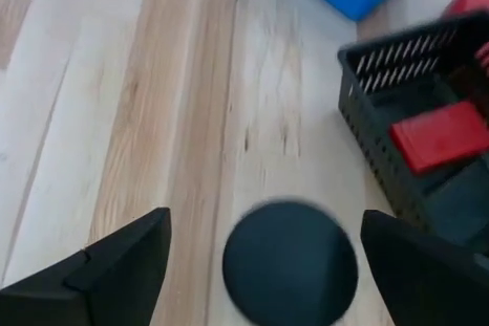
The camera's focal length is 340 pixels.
I want to point straight at the top cap. In my camera view, up or down?
1: up 2: down
Answer: 2
The red block: left or right of the hand?
1: left 2: right
Answer: 2
How far forward must the end effector still travel before its fingertips draw even with the red block?
1: 4.8 cm 2: 12.2 cm 3: 7.7 cm 4: 3.0 cm
Answer: 2
